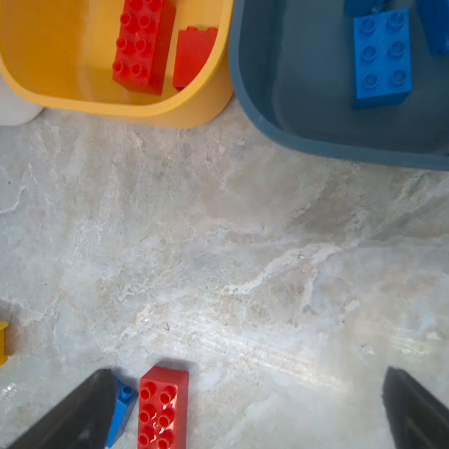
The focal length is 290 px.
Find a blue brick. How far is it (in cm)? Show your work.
Location: (379, 30)
Endpoints: (354, 59), (410, 57)
Size in the image = sqrt((410 - 354)**2 + (59 - 57)**2) = 56 px
Physical size ~ 3.2 cm
Distance from the camera = focal length * physical size / size in the image = 290 * 3.2 / 56 = 16.6 cm
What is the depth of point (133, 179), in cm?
23.7
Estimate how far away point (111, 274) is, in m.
0.242
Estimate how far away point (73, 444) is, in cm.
7.3
